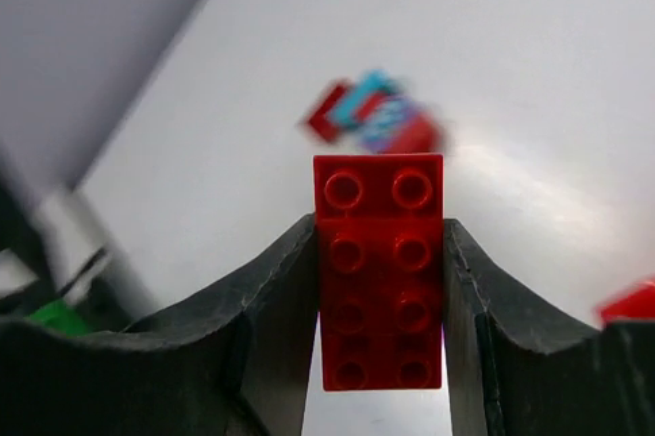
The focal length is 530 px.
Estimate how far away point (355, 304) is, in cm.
13.4
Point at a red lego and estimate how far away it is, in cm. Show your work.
Position in the image: (380, 216)
Edge pixels: (377, 155), (382, 387)
Apparent size = √((382 - 377)² + (387 - 155)²) = 232 px
Physical size ≈ 6.1 cm
Depth = focal length × physical size / apparent size = 530 × 6.1 / 232 = 13.9 cm
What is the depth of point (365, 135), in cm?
49.2
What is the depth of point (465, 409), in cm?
8.7
